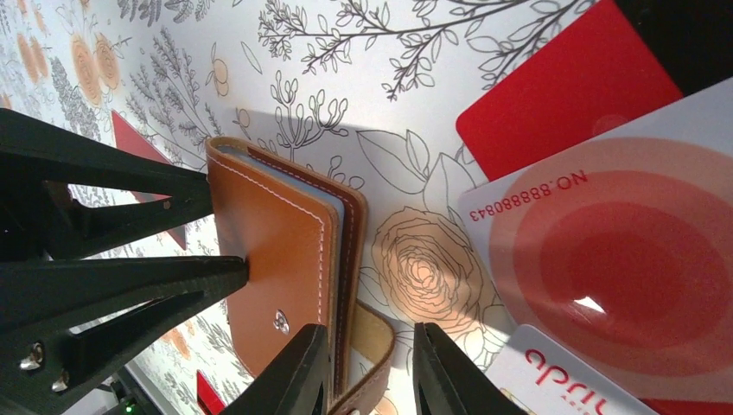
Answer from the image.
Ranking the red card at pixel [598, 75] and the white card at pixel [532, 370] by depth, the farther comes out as the white card.
